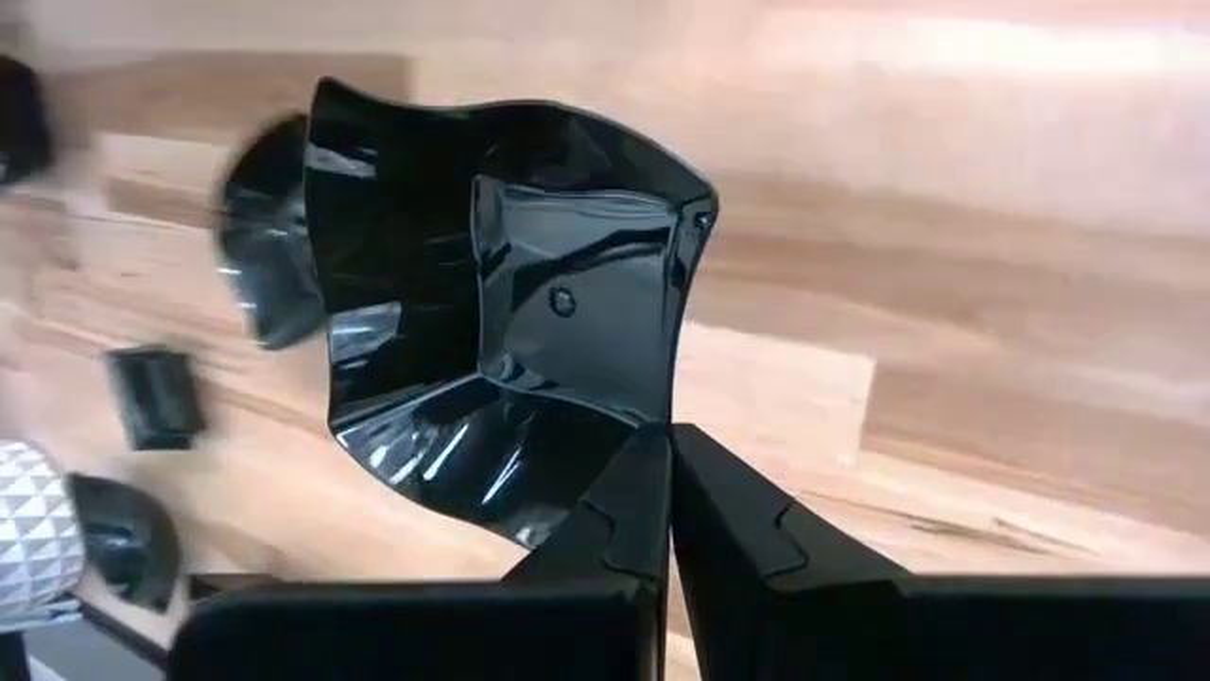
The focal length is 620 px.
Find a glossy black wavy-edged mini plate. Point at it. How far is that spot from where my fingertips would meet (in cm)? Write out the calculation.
Where the fingertips would meet: pixel (676, 445), depth ≈ 10.9 cm
Glossy black wavy-edged mini plate: pixel (261, 216), depth ≈ 26.7 cm
Forward = object depth - fingertip depth = 26.7 - 10.9 = 15.8 cm
Right of the fingertips ≈ -16.6 cm
Down from the fingertips ≈ -7.3 cm
Distance = sqrt(forward^2 + right^2 + down^2) = sqrt(15.8^2 + (-16.6)^2 + (-7.3)^2) = 24.1 cm
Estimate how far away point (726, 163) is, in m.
0.21
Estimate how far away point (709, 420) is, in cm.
22.9
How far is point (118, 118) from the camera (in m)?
0.34
